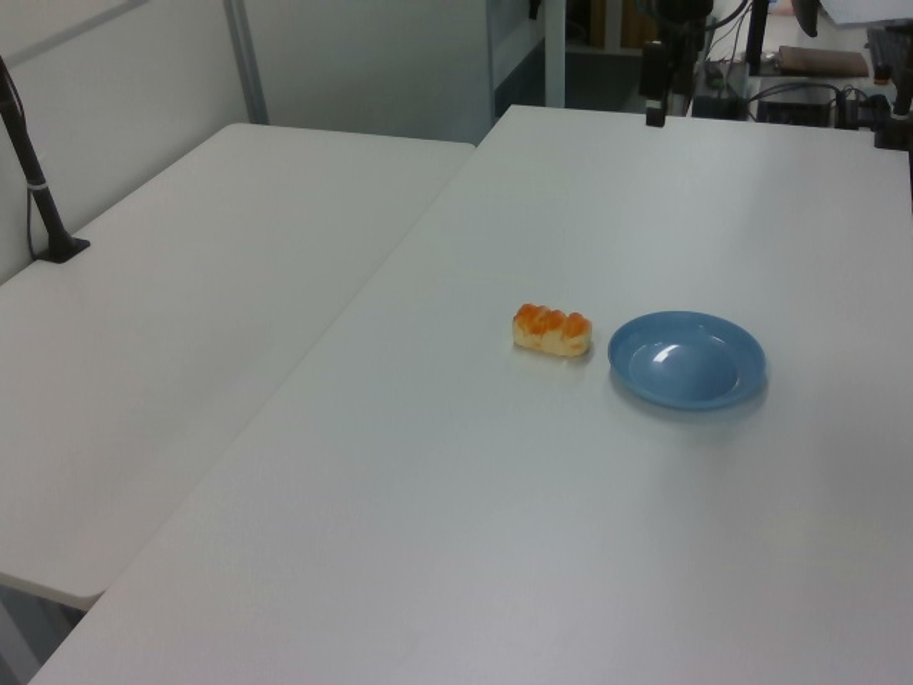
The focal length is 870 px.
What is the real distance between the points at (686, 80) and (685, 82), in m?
0.003
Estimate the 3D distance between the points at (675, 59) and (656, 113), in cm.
6.1
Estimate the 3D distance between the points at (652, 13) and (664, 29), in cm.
2.1
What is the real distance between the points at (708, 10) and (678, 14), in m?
0.035
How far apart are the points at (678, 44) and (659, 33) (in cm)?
2.7
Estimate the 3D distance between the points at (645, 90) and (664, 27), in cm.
6.7
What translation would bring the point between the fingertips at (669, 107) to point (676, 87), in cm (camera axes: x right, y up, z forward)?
1.5, 3.2, 2.7
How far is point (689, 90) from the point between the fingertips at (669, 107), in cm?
4.4
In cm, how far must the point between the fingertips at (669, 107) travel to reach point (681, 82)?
4.5
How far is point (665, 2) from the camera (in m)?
0.926
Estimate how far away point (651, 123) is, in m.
1.004
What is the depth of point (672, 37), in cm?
94.3
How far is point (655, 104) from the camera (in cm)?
98.2
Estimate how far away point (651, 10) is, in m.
0.945
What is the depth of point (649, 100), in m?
0.980
